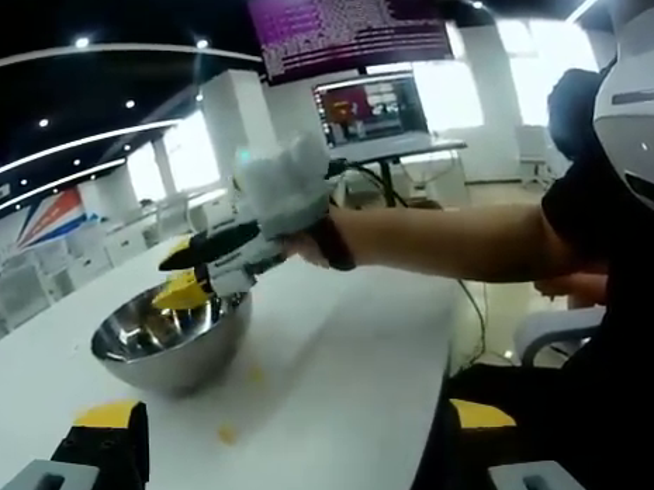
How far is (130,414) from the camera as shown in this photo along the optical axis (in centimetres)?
7.3

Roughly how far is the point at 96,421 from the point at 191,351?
0.17 meters

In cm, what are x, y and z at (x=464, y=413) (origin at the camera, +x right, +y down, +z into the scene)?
(5.0, 5.6, 8.3)

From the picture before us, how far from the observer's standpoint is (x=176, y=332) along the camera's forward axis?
32.6 centimetres

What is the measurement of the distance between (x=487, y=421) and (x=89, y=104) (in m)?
4.84

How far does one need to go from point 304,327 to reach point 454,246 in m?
0.21

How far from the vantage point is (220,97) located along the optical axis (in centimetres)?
407.4

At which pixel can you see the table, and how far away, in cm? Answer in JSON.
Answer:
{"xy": [312, 385], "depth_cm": 26.7}

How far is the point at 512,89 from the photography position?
130.52 inches

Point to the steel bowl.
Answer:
[172,340]

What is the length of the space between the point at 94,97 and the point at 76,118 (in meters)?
0.62

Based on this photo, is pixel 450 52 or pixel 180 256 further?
pixel 450 52

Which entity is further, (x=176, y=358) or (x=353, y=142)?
(x=353, y=142)

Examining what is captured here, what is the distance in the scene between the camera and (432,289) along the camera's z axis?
39.3 cm

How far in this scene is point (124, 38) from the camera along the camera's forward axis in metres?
2.01

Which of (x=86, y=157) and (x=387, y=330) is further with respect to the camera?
(x=86, y=157)

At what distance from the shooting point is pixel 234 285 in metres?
0.25

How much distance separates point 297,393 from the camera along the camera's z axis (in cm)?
25.8

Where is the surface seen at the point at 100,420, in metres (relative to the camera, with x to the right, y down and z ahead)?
(-0.075, 0.059, 0.065)
